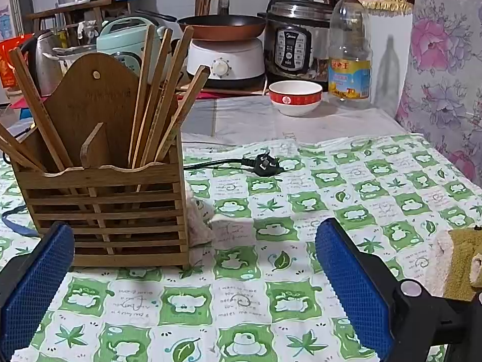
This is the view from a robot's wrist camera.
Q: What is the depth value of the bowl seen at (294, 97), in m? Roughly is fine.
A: approx. 0.61 meters
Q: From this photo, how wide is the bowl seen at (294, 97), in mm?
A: approx. 109 millimeters
